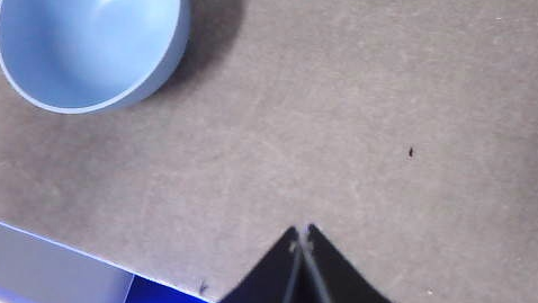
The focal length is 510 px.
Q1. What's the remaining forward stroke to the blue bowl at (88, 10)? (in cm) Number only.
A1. 28.5

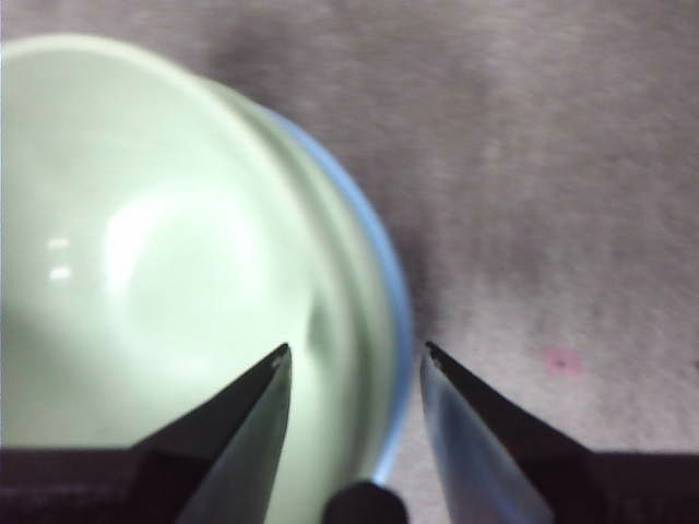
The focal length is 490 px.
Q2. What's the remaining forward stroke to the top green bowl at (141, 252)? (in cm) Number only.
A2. 5.3

